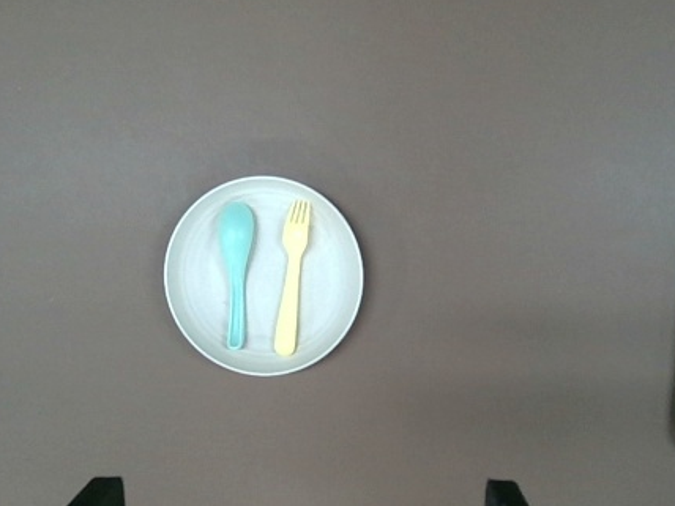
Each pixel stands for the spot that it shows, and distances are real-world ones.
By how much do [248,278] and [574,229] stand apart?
33.4 centimetres

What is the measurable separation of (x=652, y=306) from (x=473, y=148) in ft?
0.796

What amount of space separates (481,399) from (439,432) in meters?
0.056

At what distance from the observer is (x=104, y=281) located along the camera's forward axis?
2.067ft

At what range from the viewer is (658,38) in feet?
1.996

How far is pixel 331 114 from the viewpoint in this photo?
2.033 ft

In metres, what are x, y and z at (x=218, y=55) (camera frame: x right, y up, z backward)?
(-0.118, 0.196, -0.621)

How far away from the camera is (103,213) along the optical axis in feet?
2.062

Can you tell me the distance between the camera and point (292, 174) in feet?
2.043

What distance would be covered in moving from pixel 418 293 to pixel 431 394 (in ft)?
0.346

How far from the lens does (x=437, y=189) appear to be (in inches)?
24.34

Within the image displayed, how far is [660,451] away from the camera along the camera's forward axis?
0.616 m

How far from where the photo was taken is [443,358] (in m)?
0.621

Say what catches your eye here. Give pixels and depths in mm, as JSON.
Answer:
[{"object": "fork", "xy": [292, 300], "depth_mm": 616}]

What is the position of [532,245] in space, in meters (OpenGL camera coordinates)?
(0.197, 0.008, -0.616)
